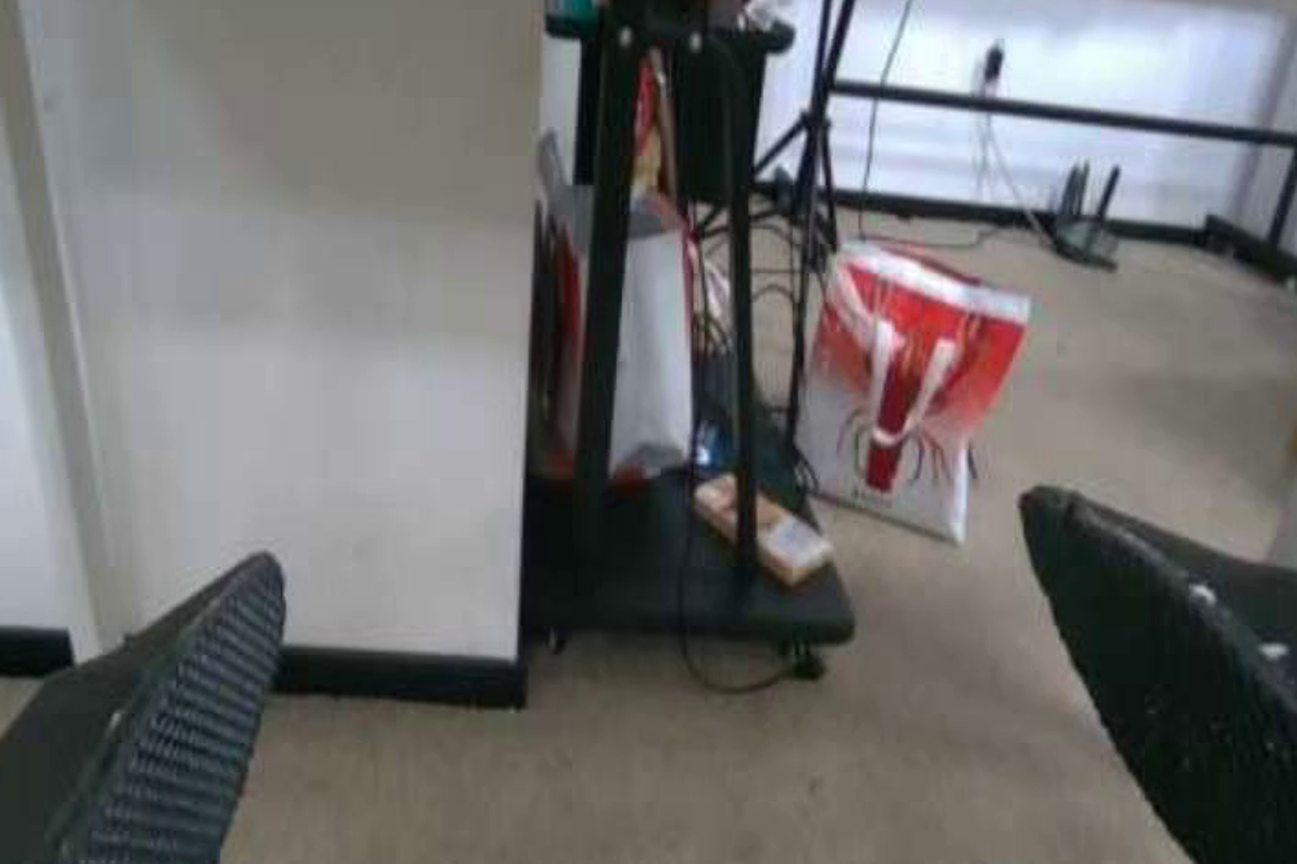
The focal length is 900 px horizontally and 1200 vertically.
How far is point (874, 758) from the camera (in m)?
1.015
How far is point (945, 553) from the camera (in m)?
1.367
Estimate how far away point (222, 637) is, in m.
0.099
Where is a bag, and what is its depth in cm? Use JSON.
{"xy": [918, 342], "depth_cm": 130.7}
